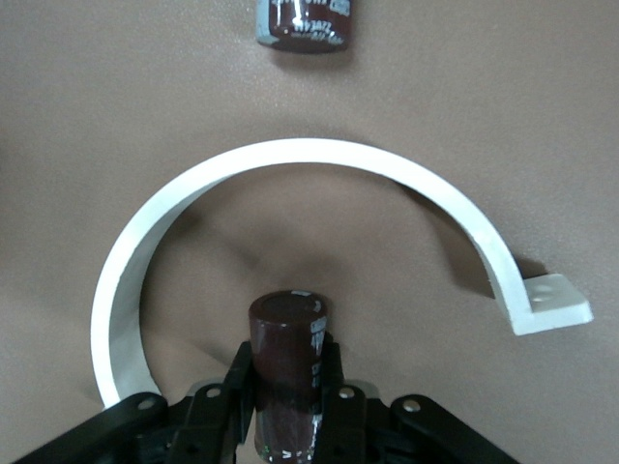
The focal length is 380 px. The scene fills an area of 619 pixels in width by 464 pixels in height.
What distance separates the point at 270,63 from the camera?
0.131 metres

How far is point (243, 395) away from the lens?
5.12 inches

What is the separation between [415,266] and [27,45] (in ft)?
0.539

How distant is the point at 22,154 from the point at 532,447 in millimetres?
247

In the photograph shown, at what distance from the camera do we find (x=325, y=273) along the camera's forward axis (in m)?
0.151

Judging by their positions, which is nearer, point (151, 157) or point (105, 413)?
point (105, 413)

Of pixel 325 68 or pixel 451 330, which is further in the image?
pixel 451 330

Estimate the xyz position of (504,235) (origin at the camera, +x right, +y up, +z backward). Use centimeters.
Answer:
(7.4, 0.0, -14.3)

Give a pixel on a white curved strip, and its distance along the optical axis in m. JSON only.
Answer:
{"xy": [290, 154], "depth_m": 0.116}

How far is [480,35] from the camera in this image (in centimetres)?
12.6

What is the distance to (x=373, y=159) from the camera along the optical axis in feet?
0.377

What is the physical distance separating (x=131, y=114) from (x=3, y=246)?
3.17 inches

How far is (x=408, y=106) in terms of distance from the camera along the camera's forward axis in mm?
133

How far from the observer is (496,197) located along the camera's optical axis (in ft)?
0.458

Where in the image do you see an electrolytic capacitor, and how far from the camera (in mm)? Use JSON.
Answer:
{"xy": [286, 372], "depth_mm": 133}

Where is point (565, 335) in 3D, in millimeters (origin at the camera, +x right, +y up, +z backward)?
(104, -41, -152)

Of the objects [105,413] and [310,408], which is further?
[310,408]

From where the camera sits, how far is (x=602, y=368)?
0.510 feet

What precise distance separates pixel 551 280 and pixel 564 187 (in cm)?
3.5
